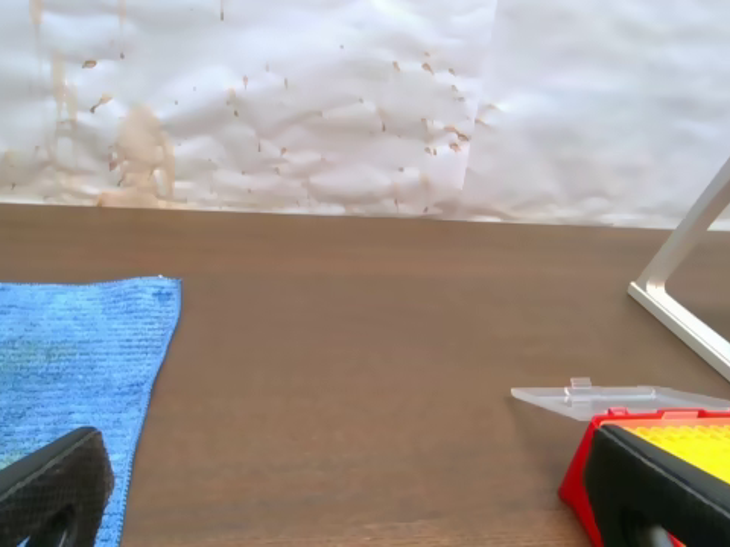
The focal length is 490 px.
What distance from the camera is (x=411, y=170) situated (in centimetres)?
61.9

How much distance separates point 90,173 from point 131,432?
0.37 m

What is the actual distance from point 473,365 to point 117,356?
0.27 m

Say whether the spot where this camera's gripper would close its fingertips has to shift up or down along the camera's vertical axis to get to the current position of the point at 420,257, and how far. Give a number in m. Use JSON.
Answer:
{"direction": "up", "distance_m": 0.054}

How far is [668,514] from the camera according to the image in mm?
71

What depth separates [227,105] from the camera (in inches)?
21.33

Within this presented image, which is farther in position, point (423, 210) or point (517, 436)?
point (423, 210)

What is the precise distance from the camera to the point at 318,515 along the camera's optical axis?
26.5 centimetres

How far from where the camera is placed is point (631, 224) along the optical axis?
28.34 inches

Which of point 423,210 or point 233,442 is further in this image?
point 423,210

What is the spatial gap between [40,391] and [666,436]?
376mm

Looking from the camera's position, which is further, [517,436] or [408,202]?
[408,202]

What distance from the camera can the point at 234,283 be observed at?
1.497 ft

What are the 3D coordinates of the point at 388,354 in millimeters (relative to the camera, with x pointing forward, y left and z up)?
(395, -18, -65)

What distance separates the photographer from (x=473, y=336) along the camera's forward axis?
1.419 ft

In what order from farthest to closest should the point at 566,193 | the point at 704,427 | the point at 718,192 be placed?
the point at 566,193, the point at 718,192, the point at 704,427

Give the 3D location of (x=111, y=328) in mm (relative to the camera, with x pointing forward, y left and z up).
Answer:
(368, 195, -43)

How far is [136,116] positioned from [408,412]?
43.1 cm

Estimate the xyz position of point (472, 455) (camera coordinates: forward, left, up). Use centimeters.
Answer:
(31.9, -6.8, -11.6)

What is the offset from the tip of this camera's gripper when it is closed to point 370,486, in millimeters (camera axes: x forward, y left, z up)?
(191, -8, -88)

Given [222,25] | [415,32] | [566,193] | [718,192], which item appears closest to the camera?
[718,192]

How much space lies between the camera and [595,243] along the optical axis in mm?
644

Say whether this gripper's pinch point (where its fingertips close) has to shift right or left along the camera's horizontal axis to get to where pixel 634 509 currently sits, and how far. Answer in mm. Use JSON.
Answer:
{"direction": "right", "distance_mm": 47}

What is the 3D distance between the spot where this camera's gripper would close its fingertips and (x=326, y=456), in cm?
21.9

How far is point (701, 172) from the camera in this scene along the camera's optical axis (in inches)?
27.64

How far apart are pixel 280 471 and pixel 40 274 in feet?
0.99

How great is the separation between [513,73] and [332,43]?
21.7cm
